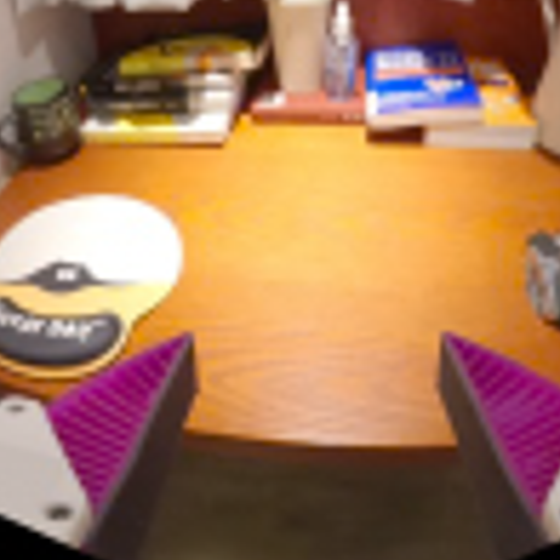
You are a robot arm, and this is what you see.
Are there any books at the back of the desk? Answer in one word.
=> Yes
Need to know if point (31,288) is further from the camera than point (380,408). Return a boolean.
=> true
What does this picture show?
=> A wooden desk with a mouse pad on the left, books and a bottle along the back, and two purple-topped gripper fingers in the foreground.
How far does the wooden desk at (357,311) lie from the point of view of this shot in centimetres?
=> 44.0 centimeters
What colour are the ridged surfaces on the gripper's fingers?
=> Purple
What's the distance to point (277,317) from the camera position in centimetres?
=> 44.2 centimeters
